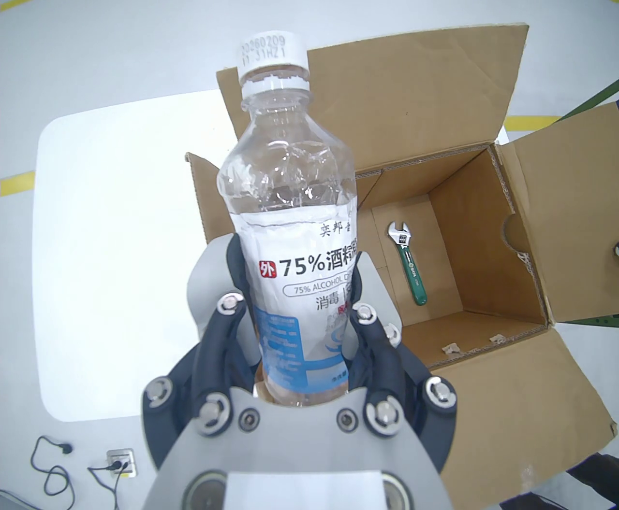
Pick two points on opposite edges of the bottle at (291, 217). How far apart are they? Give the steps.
True size: about 5.6 cm
Opposite edges: (236, 231), (356, 202)
Size in pixels = sqrt((356 - 236)^2 + (231 - 202)^2) = 123 px
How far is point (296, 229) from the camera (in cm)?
9.2
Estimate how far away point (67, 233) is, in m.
0.404
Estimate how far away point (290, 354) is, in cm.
11.5
